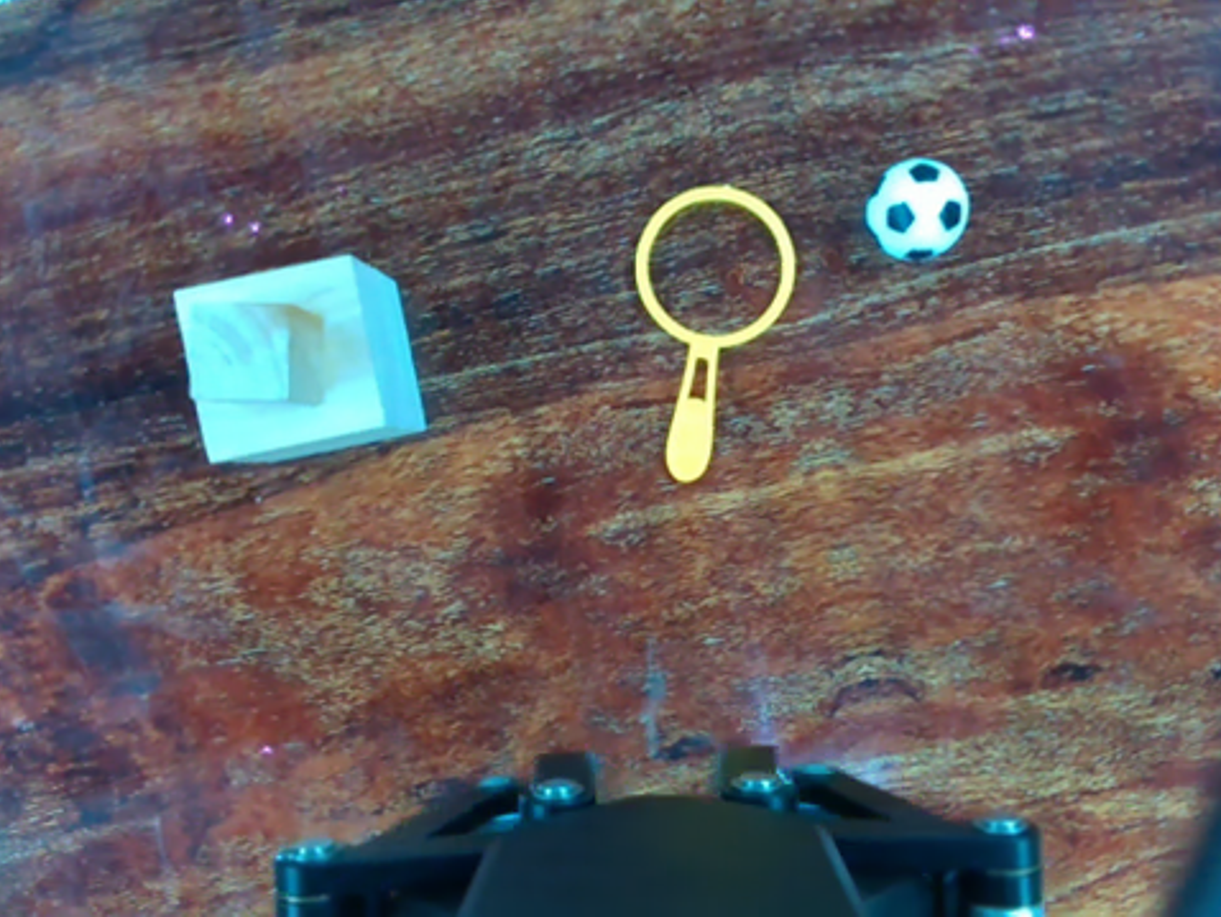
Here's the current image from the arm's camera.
[request] How wide should I open the fingers to get around the ball near (920,208)? (in cm) Tell me briefly.
[reply] My estimate is 3.2 cm.
[request] How far from the pale wooden block near (300,361) is the ball near (920,208)? (in cm) Tell me briefly.
[reply] It's about 20.8 cm.
[request] Looking at this photo, what's the depth of the pale wooden block near (300,361)? (in cm) Tell me briefly.
[reply] I'd estimate 35.1 cm.
[request] Tell me how far into the scene the ball near (920,208) sits, measured from the camera. (in cm) Tell me briefly.
[reply] Depth: 38.9 cm.
